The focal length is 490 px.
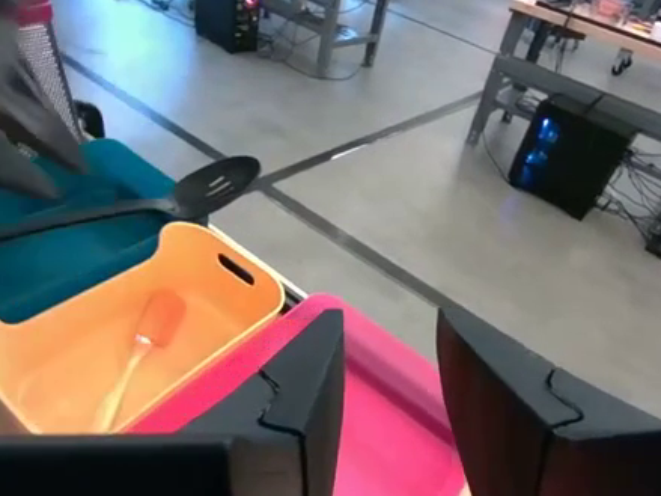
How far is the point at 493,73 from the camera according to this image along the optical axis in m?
2.72

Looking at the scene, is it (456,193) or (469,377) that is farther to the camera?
(456,193)

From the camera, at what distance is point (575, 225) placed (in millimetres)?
2441

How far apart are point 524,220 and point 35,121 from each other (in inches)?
95.11

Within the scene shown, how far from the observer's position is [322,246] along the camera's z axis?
1.99m

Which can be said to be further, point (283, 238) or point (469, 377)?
point (283, 238)

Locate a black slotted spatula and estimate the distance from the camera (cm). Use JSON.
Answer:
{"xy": [219, 178], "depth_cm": 51.2}

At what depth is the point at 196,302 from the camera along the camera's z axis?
48.3 centimetres

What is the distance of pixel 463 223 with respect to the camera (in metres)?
2.29

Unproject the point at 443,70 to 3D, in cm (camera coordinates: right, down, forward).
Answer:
(92.5, -145.1, 395.9)

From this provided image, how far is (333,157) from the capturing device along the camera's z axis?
2573 mm

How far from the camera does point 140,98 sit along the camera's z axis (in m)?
2.74

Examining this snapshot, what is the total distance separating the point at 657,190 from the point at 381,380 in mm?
2907

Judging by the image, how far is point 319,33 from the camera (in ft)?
10.77

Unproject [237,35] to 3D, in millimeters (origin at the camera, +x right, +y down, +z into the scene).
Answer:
(-640, -1465, 3405)

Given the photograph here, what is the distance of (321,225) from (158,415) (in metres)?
1.79

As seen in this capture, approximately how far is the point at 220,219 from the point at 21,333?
1664 millimetres

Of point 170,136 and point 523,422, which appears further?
point 170,136
